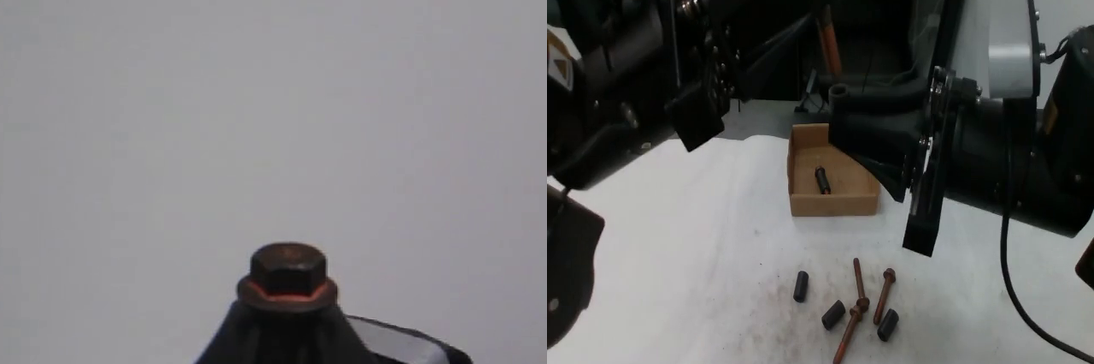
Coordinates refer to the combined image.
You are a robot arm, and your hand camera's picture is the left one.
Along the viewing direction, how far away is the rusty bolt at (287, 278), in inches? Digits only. 4.1
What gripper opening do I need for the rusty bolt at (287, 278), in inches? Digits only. 0.6
